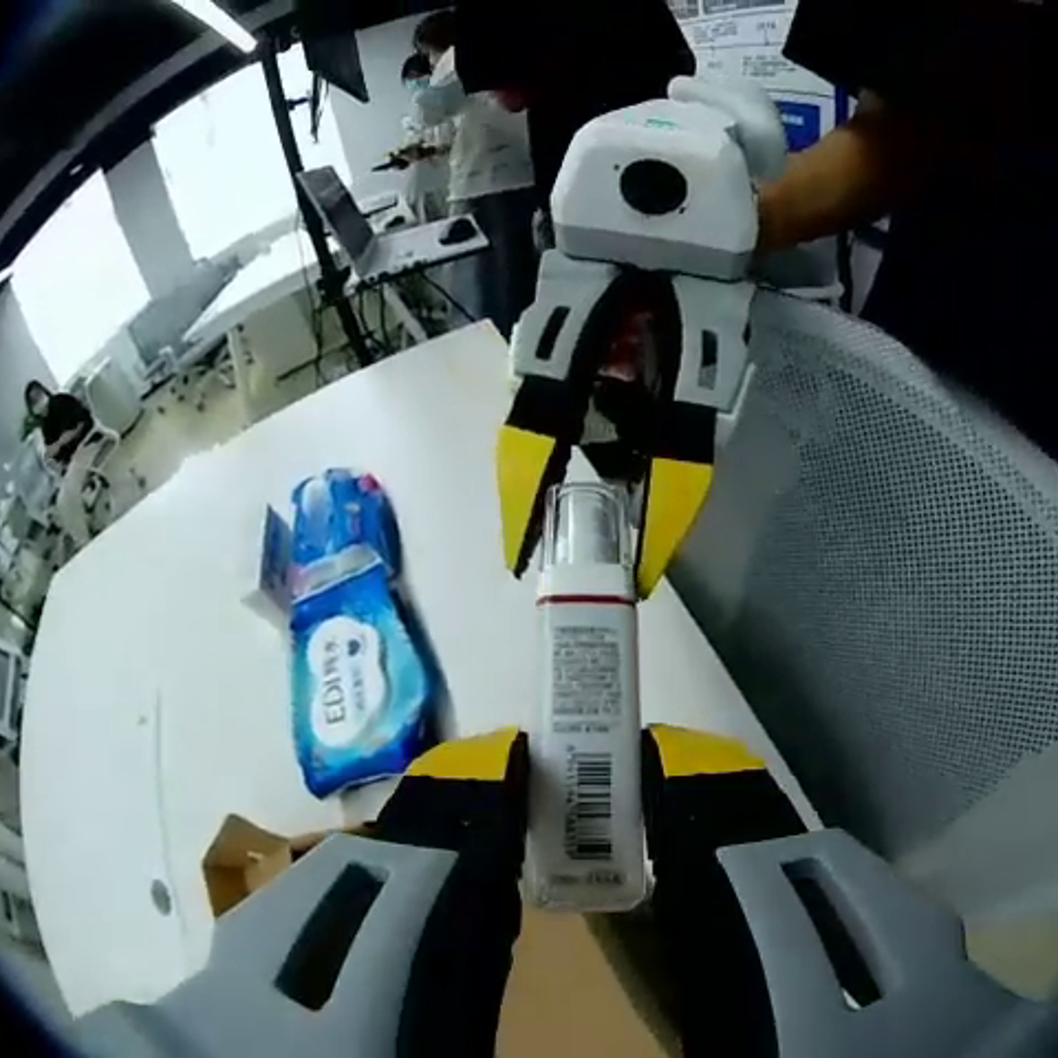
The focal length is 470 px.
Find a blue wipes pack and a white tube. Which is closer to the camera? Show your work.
Blue wipes pack: at (362, 677), depth ≈ 30.1 cm
White tube: at (587, 821), depth ≈ 8.9 cm
Compare the depths: 8.9 < 30.1
Answer: white tube
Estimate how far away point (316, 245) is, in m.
0.70
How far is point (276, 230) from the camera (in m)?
2.98
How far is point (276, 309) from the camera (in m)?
2.06
